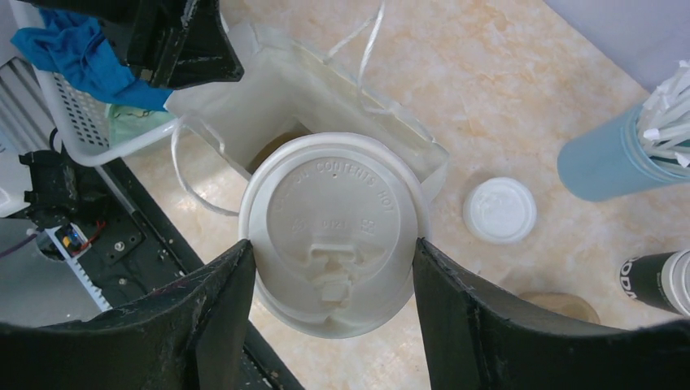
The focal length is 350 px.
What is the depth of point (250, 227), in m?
0.14
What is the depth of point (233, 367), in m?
0.11
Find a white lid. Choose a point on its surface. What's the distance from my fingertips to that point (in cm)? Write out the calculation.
Where the fingertips would meet: pixel (335, 246), depth ≈ 14.9 cm
White lid: pixel (499, 210), depth ≈ 49.6 cm
Forward = object depth − fingertip depth = 49.6 − 14.9 = 34.7 cm
Right of the fingertips ≈ 22.1 cm
Down from the fingertips ≈ -0.2 cm
Distance = √(forward² + right² + down²) = √(34.7² + 22.1² + (-0.2)²) = 41.1 cm
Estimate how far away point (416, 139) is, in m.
0.31
